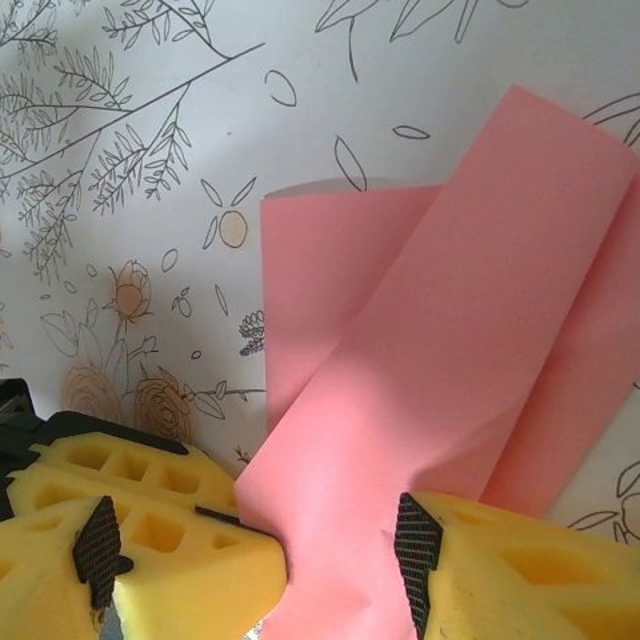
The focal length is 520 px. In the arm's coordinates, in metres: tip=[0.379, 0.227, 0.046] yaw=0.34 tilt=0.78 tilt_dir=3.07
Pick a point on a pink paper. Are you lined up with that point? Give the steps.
Pink paper: at (412, 406)
Spot straight below the gripper: (328, 475)
Offset right in the picture ≈ 0.017 m
Offset up in the picture ≈ 0.018 m
Picture right, in the arm's axes = (cos(yaw), sin(yaw)) = (cos(0.34), sin(0.34)) = (0.943, 0.333)
Picture up, in the arm's axes = (-sin(yaw), cos(yaw)) = (-0.333, 0.943)
Move = offset right × picture right + offset up × picture up = 0.017 × (0.943, 0.333) + 0.018 × (-0.333, 0.943) = (0.010, 0.023) m
New position = tip + move = (0.379, 0.227) + (0.010, 0.023) = (0.389, 0.250) m
Distance to move = √(0.010² + 0.023²) = 0.025 m
Lined up (within 0.02 m)? 0.025 ≥ 0.02, so no
